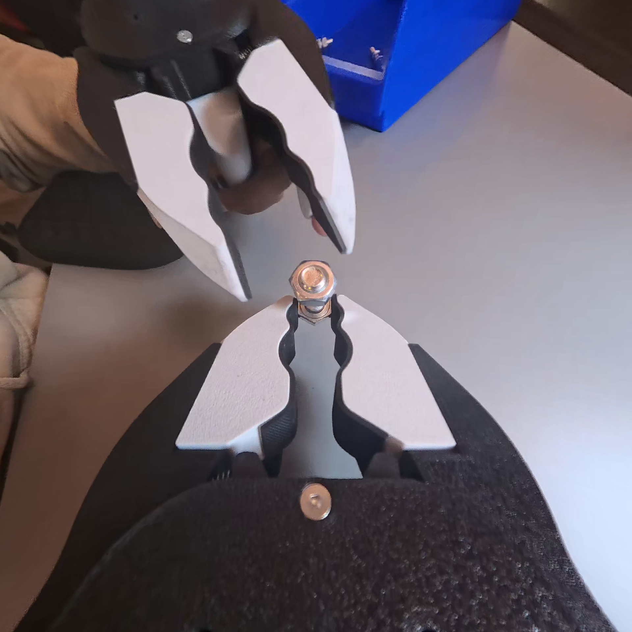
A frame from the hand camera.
Give the depth of the blue bin at (427, 68) relative to the camera. [centimeters] 25.1
Give the depth of the spot at (216, 387) relative to the camera. [centimeters] 7.8
Give the depth of the grey table at (479, 239) relative to the camera. [centimeters] 20.1
Give the depth of the spot at (241, 135) relative to the camera. [centimeters] 13.2
